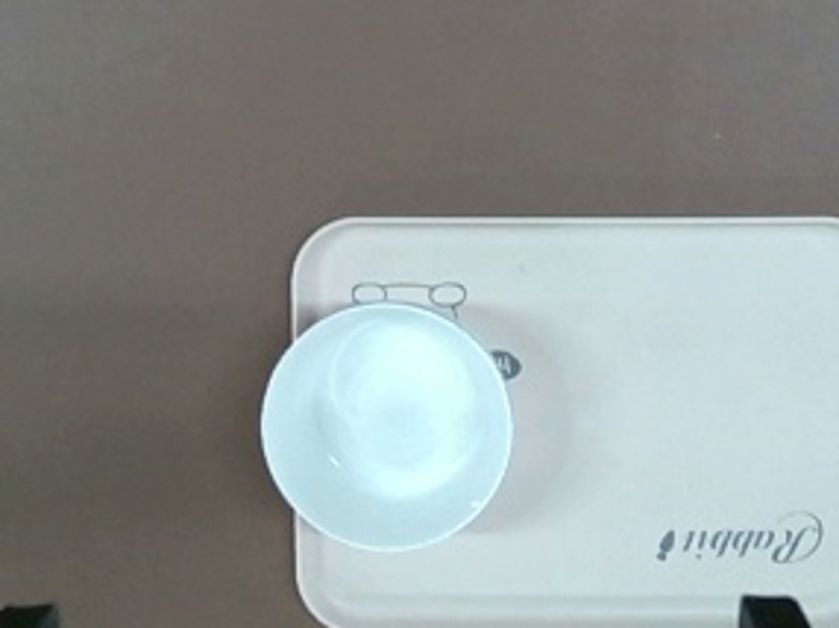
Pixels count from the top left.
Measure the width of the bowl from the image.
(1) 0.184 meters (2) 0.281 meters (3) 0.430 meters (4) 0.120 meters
4

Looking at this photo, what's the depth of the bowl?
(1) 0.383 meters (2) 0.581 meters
2

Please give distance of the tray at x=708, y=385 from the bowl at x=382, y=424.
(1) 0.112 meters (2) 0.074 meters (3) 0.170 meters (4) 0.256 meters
3

